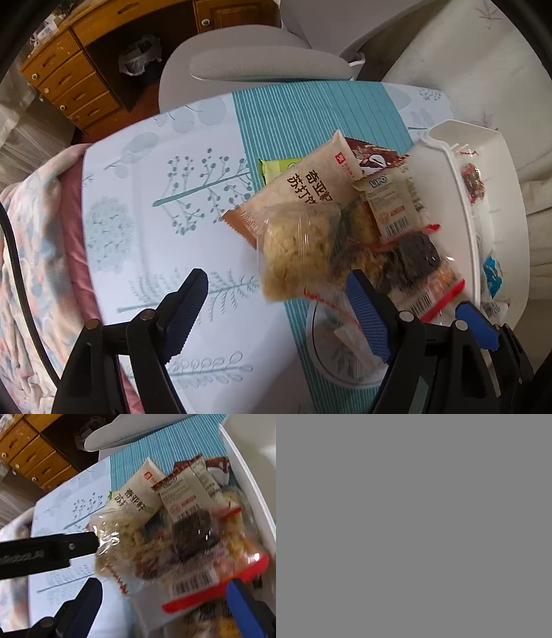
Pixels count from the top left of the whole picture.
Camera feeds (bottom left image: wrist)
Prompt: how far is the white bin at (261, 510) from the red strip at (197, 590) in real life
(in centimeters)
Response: roughly 7.5 centimeters

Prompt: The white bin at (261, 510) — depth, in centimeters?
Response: I'd estimate 12.8 centimeters.

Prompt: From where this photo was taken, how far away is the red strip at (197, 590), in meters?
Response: Estimated at 0.141 meters.

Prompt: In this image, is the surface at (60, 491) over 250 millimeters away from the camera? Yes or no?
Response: Yes.

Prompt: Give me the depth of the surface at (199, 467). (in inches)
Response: That's 7.7 inches.

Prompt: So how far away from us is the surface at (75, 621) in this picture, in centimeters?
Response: Depth: 9.1 centimeters.

